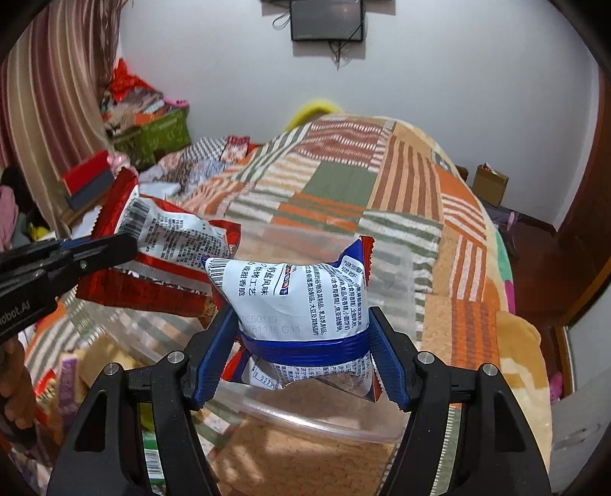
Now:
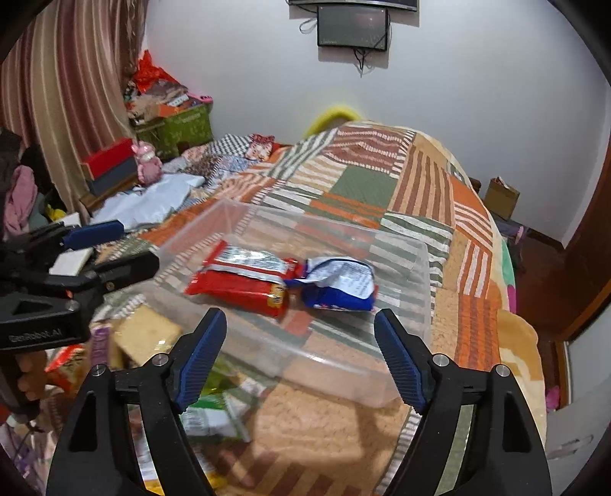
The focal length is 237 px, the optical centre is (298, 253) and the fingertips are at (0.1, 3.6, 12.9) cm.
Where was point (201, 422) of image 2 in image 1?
[159, 466]
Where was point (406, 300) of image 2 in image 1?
[391, 313]
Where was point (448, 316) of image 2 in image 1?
[439, 328]
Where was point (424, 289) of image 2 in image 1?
[410, 297]
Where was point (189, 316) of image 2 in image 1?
[153, 343]
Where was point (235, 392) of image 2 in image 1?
[199, 428]
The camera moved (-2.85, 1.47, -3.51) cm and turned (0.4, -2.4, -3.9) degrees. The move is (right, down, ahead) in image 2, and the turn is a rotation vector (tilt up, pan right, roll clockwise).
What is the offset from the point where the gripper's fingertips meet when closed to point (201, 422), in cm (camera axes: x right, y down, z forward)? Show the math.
In image 1: (159, 466)
Lens distortion: too large to triangulate
Depth ≈ 12.4 cm
Right of the camera ≈ -6.8 cm
Down from the camera ≈ 11.9 cm
From the fingertips = (right, down, depth) - fingertips = (-6.8, 11.9, 12.4) - (0.1, 3.6, 12.9) = (-6.9, 8.3, -0.5) cm
Between the fingers? no
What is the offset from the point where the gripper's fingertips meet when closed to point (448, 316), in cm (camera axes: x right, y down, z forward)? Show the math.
In image 1: (439, 328)
Lens distortion: too large to triangulate
Depth ≈ 23.2 cm
Right of the camera ≈ 17.7 cm
Down from the camera ≈ 7.5 cm
From the fingertips = (right, down, depth) - fingertips = (17.7, 7.5, 23.2) - (0.1, 3.6, 12.9) = (17.6, 3.9, 10.3) cm
Between the fingers? no
